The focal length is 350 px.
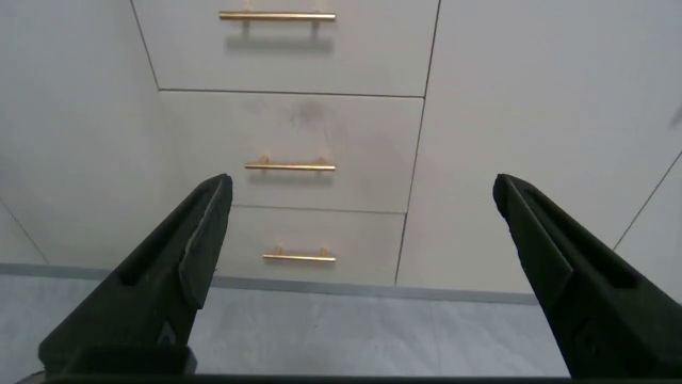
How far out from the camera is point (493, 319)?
82.5 centimetres

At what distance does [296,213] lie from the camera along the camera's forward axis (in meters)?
0.677

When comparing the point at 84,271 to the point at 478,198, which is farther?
the point at 84,271

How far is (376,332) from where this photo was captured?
803mm

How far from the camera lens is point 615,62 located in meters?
0.477

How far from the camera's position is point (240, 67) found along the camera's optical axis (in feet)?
1.669

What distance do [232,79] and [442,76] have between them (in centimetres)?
30.9

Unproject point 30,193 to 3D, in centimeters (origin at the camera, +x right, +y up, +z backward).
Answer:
(-62.4, -0.3, -69.6)

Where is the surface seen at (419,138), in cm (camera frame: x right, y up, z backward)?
(12.7, 8.7, -56.5)

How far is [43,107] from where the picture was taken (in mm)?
571

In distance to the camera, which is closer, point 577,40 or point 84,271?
point 577,40

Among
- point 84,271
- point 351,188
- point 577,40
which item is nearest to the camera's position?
point 577,40

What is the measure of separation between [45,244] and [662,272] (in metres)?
1.345

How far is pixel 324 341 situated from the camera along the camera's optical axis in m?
0.788

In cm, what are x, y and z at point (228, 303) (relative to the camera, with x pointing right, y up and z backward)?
(-27.6, -27.4, -85.8)

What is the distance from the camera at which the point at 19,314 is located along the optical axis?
0.837 meters

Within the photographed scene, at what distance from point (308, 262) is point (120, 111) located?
453 millimetres

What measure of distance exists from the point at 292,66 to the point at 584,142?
0.472m

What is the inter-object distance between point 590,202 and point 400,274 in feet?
1.269

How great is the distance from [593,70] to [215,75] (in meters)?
0.540

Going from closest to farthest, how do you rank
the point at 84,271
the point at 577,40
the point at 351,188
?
the point at 577,40
the point at 351,188
the point at 84,271

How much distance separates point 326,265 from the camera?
76.7cm

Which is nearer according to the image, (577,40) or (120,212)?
(577,40)
